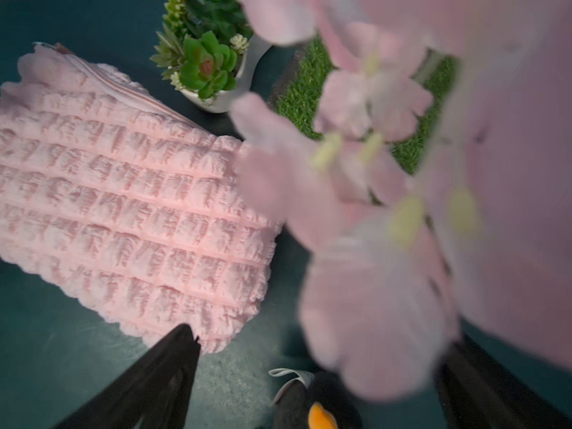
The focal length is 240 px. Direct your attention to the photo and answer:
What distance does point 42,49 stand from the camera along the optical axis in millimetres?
239

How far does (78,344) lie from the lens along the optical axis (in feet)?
0.82

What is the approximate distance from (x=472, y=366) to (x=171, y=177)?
8.20 inches

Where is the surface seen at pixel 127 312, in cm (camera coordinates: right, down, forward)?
(-11.4, 6.6, 18.8)

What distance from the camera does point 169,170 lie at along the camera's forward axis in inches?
7.96

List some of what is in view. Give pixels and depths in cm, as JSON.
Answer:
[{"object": "penguin", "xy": [307, 405], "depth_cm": 17.3}]

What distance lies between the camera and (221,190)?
7.65 inches

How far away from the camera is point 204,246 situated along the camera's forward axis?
0.19 metres

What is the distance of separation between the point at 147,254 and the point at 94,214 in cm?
5.3

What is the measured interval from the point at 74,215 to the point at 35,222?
3.0 centimetres

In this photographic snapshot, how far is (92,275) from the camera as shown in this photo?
0.19 m

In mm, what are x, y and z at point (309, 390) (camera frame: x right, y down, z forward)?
(19, 126, 189)

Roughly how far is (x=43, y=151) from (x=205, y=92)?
0.462ft

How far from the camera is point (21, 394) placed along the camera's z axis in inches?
9.66

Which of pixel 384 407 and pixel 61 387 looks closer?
pixel 384 407

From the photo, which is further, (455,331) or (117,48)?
(117,48)

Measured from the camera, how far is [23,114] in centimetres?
22.8

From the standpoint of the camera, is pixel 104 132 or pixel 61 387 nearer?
pixel 104 132
